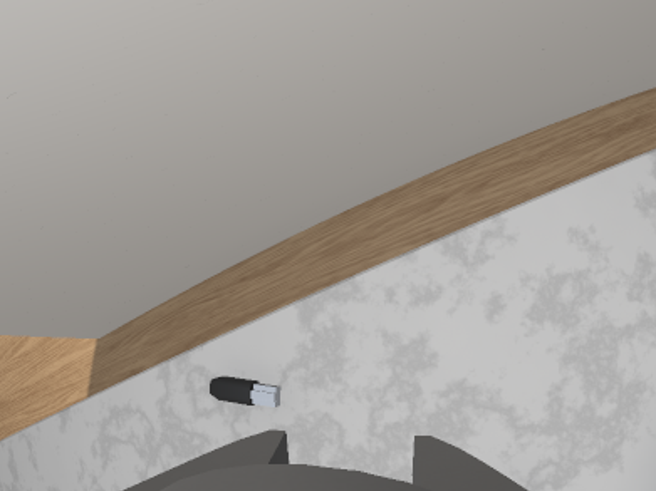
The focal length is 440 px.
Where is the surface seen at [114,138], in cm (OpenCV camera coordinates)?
(-29.5, -15.3, 55.3)

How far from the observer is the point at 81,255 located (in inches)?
31.27

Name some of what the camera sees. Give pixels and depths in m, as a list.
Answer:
- plug (245, 391): 0.239 m

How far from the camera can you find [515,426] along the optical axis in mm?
202

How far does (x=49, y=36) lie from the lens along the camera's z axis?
36.1 centimetres

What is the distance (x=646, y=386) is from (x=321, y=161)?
71.7cm

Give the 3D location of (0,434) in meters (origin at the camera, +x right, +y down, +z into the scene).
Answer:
(-1.463, 0.754, 1.432)

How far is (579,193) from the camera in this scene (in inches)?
8.53

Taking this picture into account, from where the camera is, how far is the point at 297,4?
0.461 meters

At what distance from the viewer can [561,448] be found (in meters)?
0.191

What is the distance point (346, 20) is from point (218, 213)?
490mm

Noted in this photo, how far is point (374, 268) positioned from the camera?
0.802 feet

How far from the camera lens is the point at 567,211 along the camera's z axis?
0.711ft

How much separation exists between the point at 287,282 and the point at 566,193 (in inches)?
36.87
